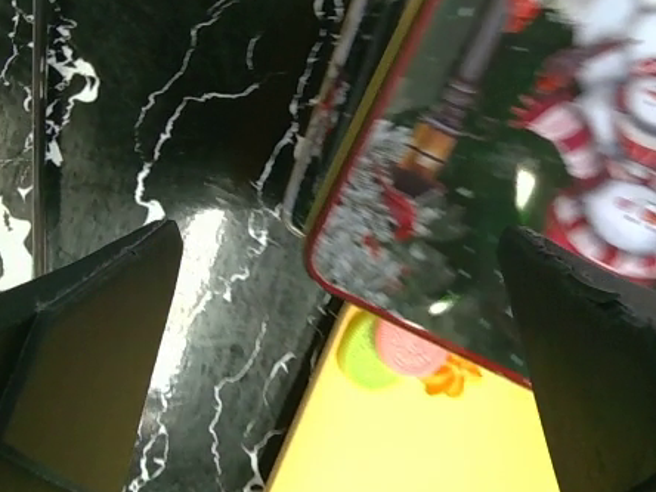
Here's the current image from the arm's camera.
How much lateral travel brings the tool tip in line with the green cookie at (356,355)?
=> Right: 0.6 cm.
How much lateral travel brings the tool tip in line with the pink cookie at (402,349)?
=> Right: 2.9 cm.
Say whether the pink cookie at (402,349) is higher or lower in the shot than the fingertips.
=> Lower.
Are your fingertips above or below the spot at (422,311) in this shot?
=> Above.
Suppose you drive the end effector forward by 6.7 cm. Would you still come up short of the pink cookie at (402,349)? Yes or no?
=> No.
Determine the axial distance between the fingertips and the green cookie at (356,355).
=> Approx. 3.3 cm.
